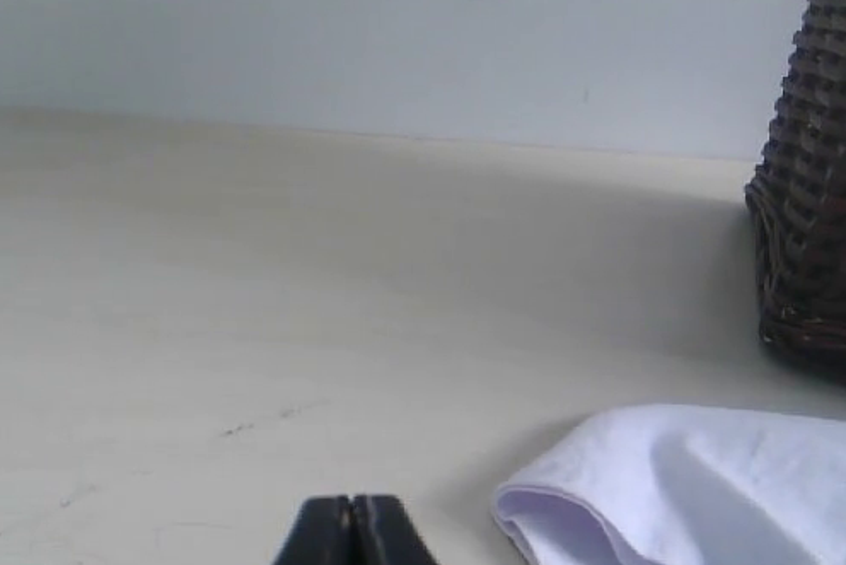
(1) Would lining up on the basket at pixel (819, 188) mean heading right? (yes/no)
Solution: Yes.
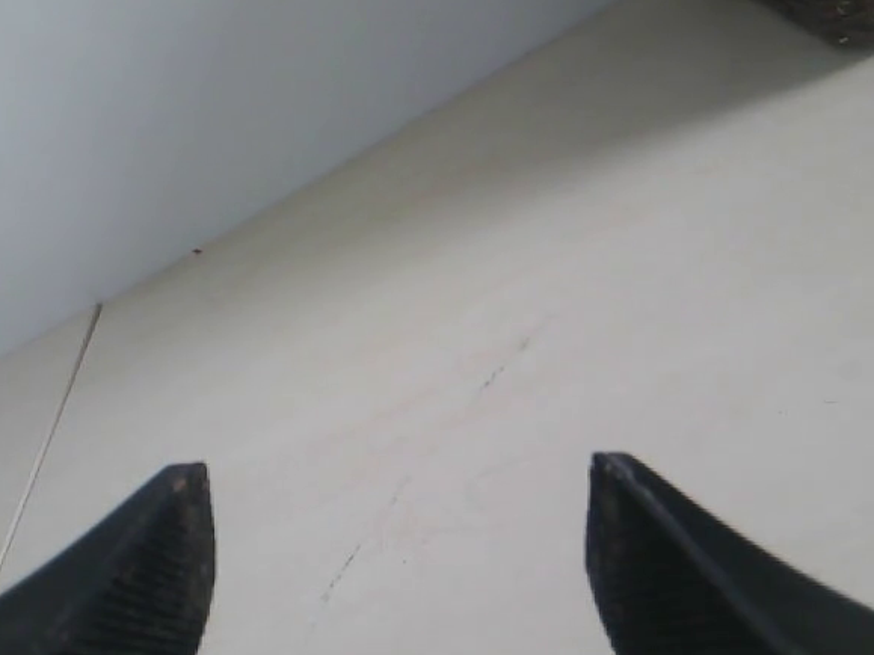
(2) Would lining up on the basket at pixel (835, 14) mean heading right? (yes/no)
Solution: Yes.
